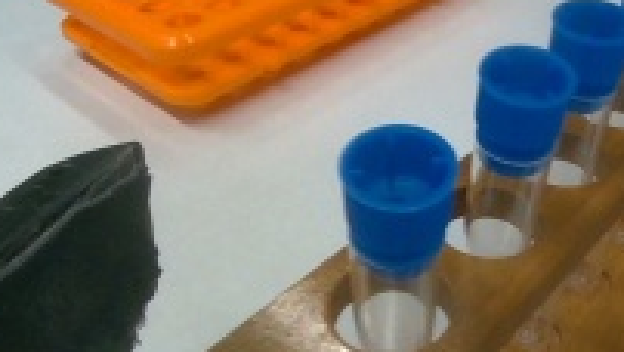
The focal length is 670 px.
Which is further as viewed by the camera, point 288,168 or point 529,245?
point 288,168

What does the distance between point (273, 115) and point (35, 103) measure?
0.12 metres

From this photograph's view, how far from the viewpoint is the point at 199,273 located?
254 millimetres

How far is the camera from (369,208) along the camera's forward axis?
3.60 inches

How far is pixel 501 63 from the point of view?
0.11 metres

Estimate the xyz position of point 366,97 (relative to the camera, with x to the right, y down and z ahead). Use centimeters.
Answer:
(2.8, -4.0, 33.9)

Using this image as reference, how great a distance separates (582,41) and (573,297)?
0.12 meters

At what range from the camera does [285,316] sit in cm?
12.4

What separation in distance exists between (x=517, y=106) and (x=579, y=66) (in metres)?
0.03

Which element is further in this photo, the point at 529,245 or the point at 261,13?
the point at 261,13

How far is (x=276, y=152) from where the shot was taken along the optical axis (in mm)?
308

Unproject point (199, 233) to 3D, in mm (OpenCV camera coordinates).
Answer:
(-42, 22, 271)

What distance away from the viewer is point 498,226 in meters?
0.12

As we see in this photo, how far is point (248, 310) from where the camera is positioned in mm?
238

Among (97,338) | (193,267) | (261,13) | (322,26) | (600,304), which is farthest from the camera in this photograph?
(322,26)

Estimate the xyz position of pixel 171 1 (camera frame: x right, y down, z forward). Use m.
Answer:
(-0.067, -0.085, 0.333)

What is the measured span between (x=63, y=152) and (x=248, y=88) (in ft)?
0.30

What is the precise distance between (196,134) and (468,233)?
0.691 ft

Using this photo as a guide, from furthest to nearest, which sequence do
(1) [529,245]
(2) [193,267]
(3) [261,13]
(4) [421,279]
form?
(3) [261,13], (2) [193,267], (1) [529,245], (4) [421,279]

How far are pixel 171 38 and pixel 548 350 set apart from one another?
20.3 centimetres

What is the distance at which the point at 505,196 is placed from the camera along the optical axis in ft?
0.39

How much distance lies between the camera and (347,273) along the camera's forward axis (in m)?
0.13

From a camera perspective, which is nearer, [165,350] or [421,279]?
[421,279]
